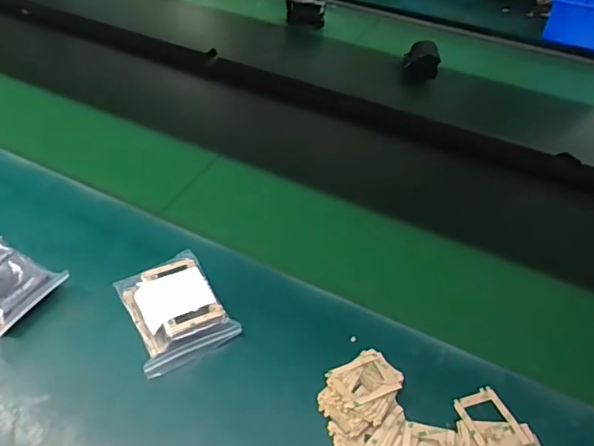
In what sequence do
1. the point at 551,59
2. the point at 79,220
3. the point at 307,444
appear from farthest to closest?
the point at 551,59, the point at 79,220, the point at 307,444

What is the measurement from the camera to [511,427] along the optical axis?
0.414 meters

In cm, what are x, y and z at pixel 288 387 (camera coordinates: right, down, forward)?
(-0.8, 14.4, 44.4)

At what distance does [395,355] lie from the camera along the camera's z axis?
0.463 meters

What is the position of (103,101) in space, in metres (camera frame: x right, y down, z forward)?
(-0.514, -0.322, 1.342)

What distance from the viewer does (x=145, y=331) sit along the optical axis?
0.469m

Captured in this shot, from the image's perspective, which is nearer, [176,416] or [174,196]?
[176,416]

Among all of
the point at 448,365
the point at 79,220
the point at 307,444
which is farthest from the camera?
the point at 79,220

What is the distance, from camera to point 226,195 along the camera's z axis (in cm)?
60.4

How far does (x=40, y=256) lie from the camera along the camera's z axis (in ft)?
1.756

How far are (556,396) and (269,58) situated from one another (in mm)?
841

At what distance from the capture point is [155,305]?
0.478 metres

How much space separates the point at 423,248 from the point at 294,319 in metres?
0.207

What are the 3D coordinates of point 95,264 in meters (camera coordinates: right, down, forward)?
(-0.212, 0.044, 0.529)

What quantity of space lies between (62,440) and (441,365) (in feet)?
1.086

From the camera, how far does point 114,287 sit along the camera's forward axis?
505mm

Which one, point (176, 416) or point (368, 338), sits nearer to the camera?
point (176, 416)

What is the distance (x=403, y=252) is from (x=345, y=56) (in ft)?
1.480

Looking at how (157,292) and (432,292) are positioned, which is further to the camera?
(432,292)

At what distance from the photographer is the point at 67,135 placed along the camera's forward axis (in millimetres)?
672

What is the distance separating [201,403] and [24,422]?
0.491 feet

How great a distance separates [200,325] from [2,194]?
0.316 meters

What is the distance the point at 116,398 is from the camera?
0.437 meters
